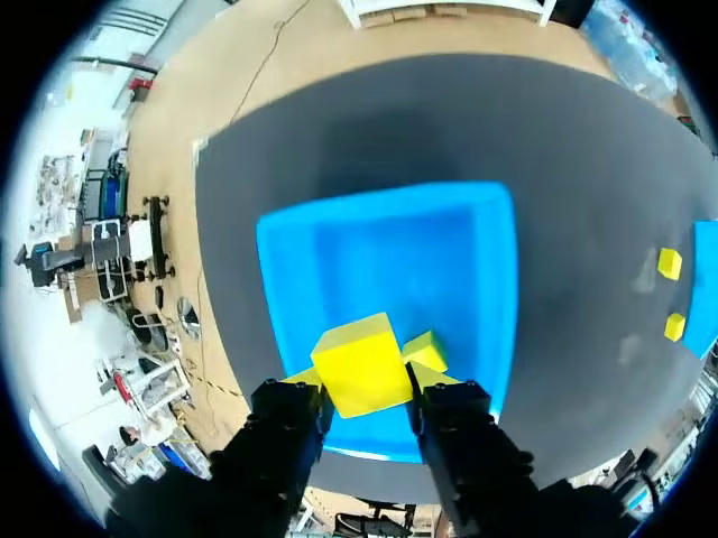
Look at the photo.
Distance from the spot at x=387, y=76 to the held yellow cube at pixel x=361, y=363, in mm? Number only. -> 247
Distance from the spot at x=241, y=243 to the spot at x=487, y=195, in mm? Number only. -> 254
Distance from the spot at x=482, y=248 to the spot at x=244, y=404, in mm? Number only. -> 1978
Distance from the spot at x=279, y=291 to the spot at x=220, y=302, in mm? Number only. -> 176
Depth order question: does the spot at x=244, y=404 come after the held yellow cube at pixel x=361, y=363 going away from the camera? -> yes
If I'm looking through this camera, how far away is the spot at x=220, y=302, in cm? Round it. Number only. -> 28
